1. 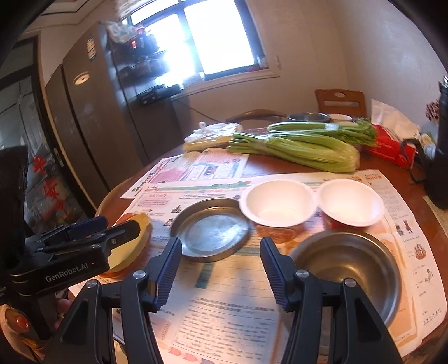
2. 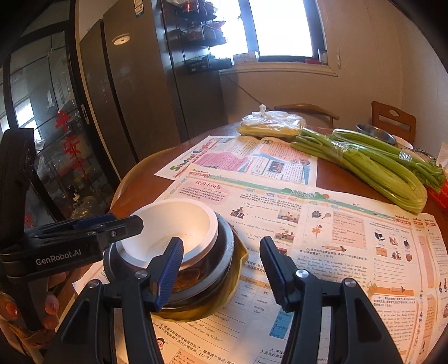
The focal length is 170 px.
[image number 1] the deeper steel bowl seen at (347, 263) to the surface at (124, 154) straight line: 44.5 inches
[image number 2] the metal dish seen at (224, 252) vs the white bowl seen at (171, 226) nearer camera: the metal dish
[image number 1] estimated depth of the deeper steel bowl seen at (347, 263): 6.2 inches
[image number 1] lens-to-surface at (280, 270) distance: 3.0 inches
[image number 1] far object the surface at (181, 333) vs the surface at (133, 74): the surface at (133, 74)
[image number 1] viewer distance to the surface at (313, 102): 43.1 inches
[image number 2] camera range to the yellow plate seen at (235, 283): 5.6 inches
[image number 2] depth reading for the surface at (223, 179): 14.1 inches
